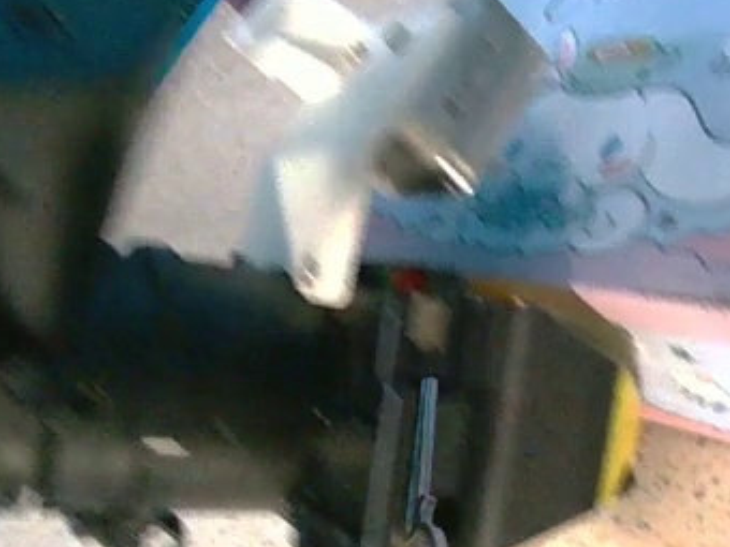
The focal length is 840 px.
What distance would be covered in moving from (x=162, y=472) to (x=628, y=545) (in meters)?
0.15

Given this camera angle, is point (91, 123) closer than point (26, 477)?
Yes

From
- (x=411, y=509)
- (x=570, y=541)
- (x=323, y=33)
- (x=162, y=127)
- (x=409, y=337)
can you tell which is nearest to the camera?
(x=411, y=509)

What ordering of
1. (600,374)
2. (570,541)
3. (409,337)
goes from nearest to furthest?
(409,337)
(600,374)
(570,541)

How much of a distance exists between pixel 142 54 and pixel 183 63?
741mm

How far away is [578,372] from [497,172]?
81 mm

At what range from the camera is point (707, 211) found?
18.6 cm

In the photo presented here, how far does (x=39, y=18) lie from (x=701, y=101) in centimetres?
16.4

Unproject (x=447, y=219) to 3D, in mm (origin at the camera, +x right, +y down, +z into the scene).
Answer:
(24, -15, 247)

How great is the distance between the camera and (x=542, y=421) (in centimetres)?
17.5

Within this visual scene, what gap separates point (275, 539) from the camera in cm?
33.4

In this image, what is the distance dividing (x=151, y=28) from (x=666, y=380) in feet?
0.52

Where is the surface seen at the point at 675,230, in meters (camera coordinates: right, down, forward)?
(0.070, -0.010, 0.189)

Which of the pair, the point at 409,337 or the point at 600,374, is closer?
the point at 409,337

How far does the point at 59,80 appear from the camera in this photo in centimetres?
9.9

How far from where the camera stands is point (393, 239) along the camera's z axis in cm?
26.1

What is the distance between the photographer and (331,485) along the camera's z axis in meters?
0.17

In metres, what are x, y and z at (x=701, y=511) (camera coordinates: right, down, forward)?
(0.095, 0.067, 0.229)

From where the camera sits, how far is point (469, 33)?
0.596ft

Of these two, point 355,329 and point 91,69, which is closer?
point 91,69

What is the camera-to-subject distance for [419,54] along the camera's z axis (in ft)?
0.60

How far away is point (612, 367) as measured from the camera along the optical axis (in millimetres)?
195

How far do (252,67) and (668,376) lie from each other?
21.04 inches
